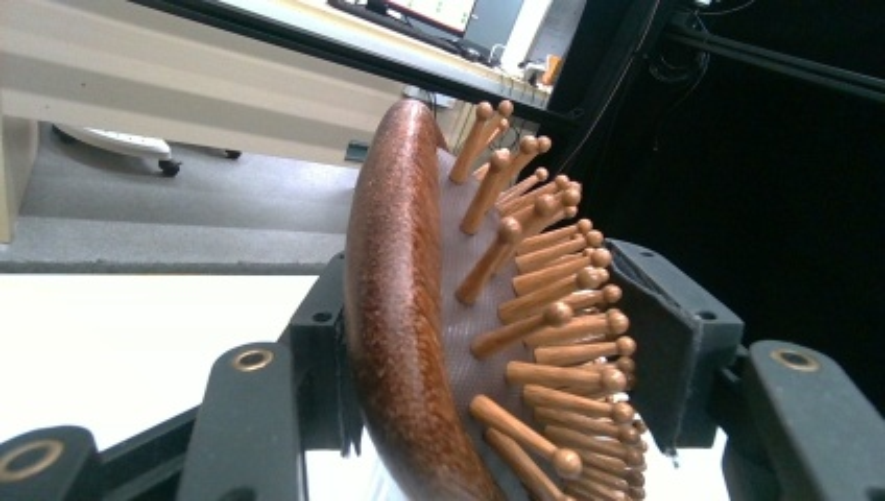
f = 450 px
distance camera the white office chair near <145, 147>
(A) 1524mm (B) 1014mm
A
